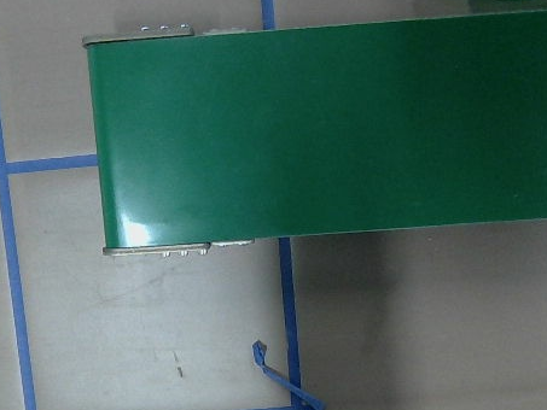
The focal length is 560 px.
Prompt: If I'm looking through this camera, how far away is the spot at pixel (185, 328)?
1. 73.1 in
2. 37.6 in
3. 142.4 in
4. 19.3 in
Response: 4

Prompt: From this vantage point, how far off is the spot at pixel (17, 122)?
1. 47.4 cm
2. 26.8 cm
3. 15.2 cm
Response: 1

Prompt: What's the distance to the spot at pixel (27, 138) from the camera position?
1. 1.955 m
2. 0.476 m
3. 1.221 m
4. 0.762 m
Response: 2

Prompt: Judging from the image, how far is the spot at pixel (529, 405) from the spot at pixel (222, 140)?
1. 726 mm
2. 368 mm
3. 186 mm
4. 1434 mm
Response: 2

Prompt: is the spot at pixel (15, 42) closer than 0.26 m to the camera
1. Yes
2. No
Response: 2

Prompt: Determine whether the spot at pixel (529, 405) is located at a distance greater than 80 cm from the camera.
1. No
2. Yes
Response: 1

